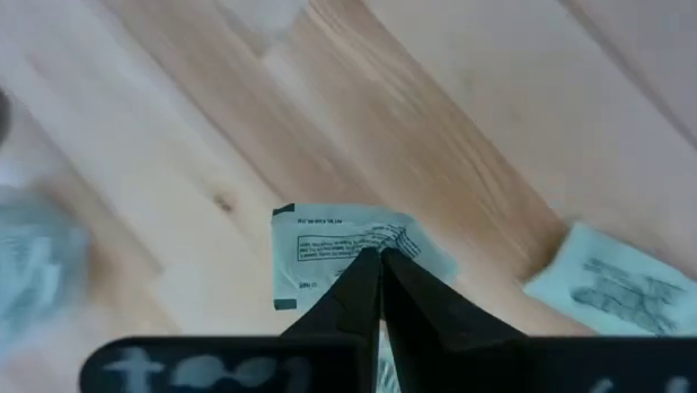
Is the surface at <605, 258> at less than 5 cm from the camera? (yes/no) No
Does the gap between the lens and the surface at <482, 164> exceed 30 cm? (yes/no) No
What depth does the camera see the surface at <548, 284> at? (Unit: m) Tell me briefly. In camera coordinates, the surface at <548, 284> has a depth of 0.130 m.
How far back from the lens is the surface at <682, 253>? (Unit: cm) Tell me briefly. The distance between the lens and the surface at <682, 253> is 11.9 cm.
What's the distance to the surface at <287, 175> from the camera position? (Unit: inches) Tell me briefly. The surface at <287, 175> appears at a camera distance of 6.0 in.
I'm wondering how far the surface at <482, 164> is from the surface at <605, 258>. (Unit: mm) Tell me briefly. Going straight from the surface at <605, 258> to the surface at <482, 164> covers 52 mm.
